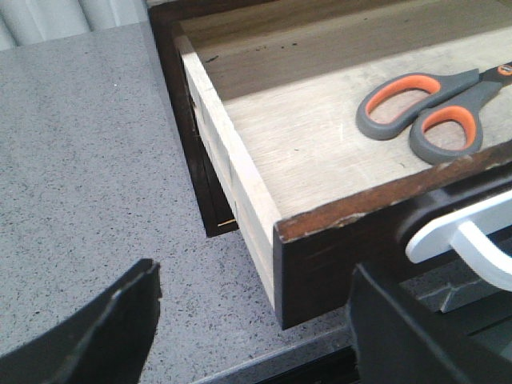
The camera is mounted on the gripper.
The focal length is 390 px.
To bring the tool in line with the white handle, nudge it right.
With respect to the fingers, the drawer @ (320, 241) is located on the right.
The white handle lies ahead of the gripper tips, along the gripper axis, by 44 mm.
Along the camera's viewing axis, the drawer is 138 mm out.
